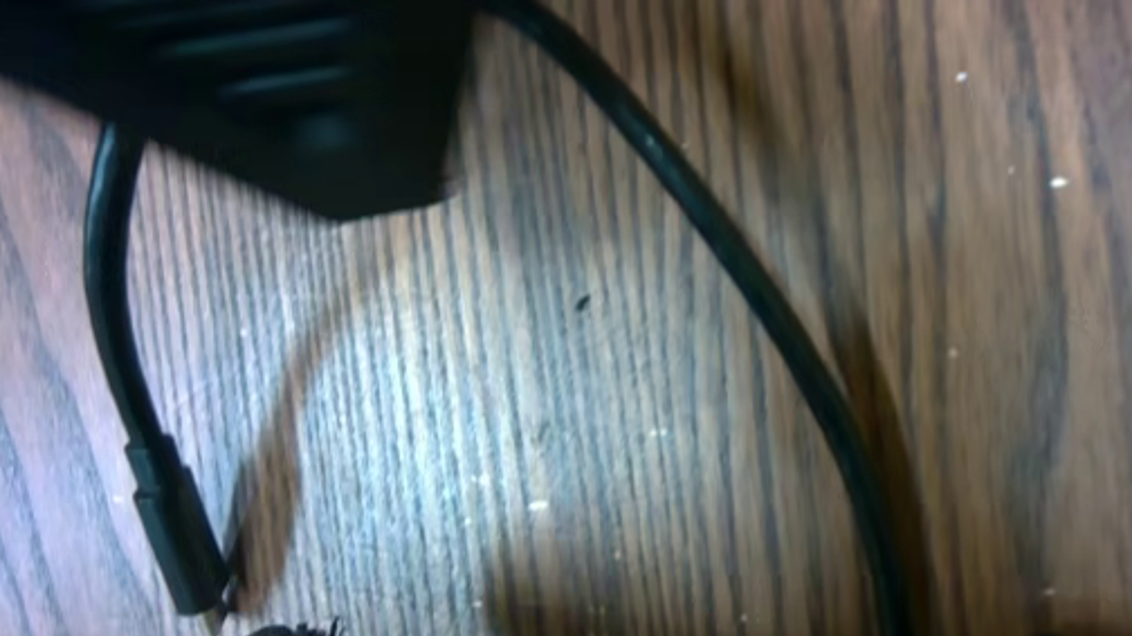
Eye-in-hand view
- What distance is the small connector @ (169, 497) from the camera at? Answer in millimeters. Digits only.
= 122
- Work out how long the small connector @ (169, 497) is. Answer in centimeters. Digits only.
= 3.0
